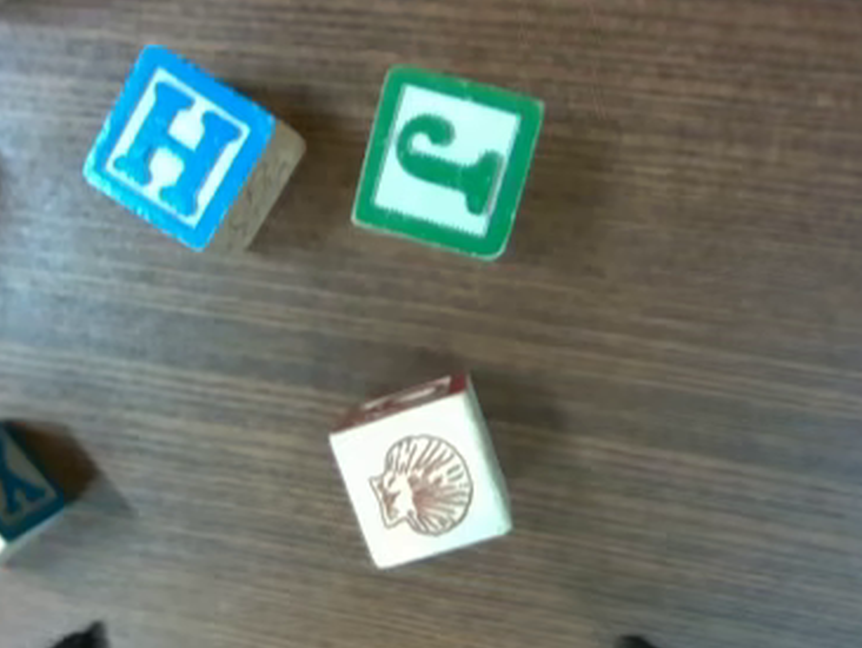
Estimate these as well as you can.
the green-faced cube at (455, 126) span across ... 3.0 centimeters.
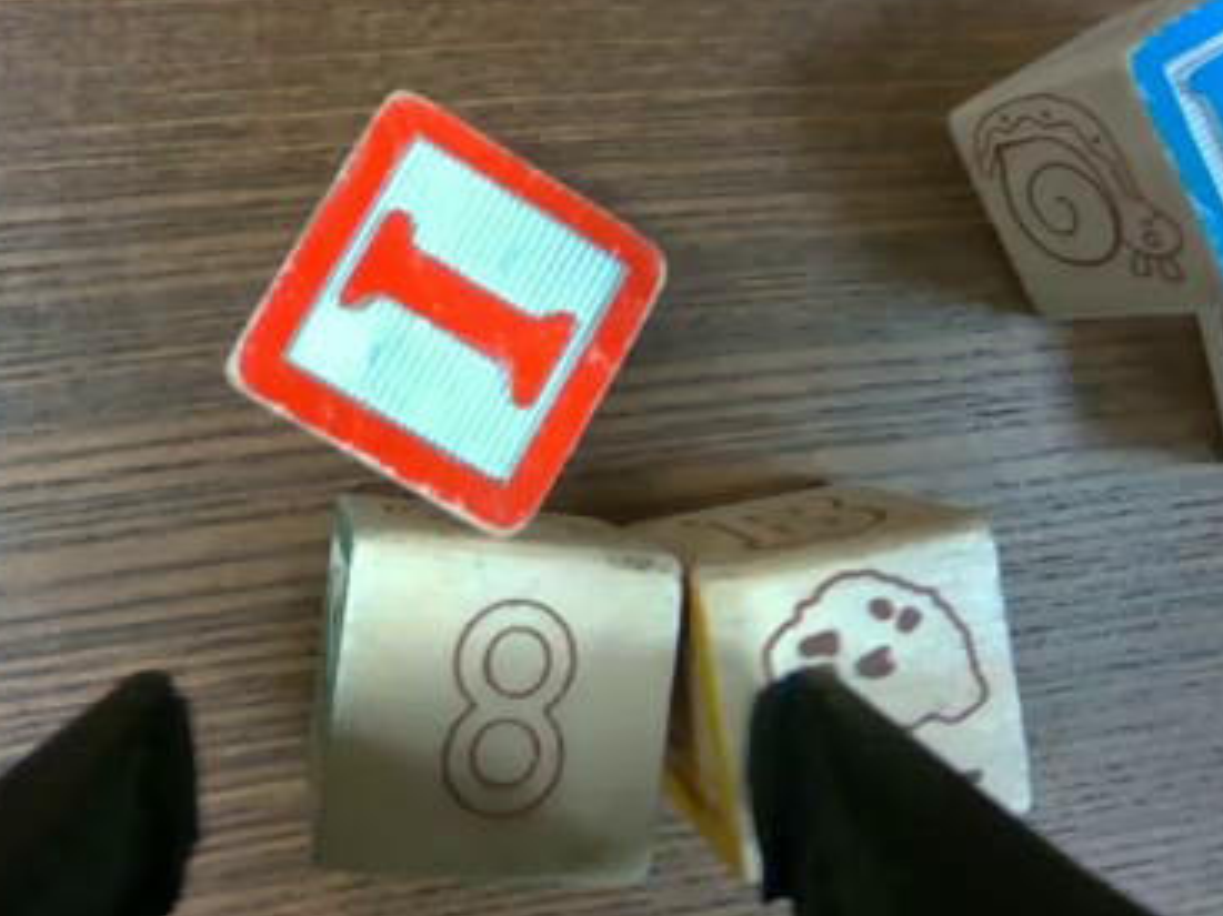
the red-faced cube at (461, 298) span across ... 2.9 centimeters.
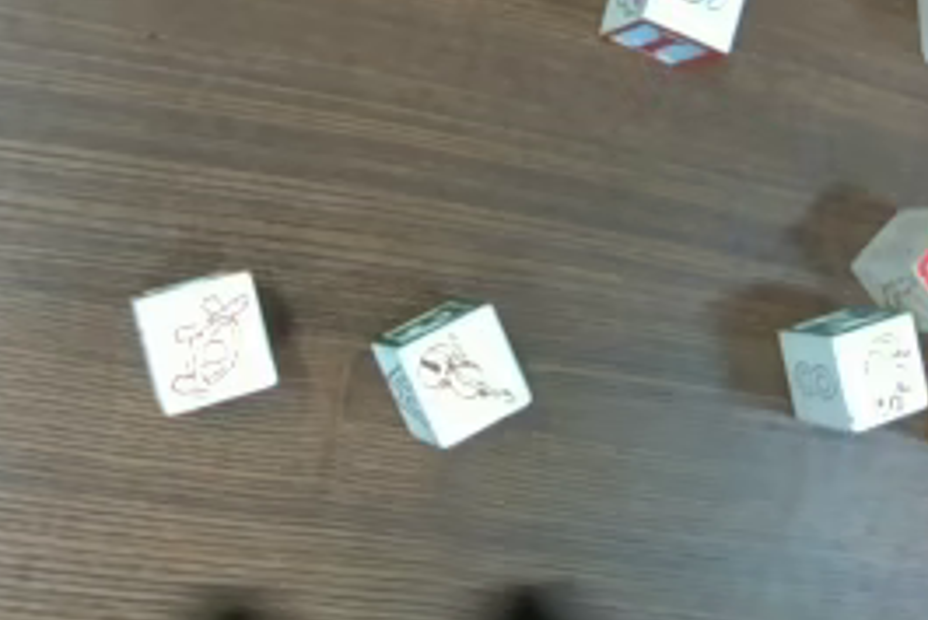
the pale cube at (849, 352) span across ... 3.8 centimeters.
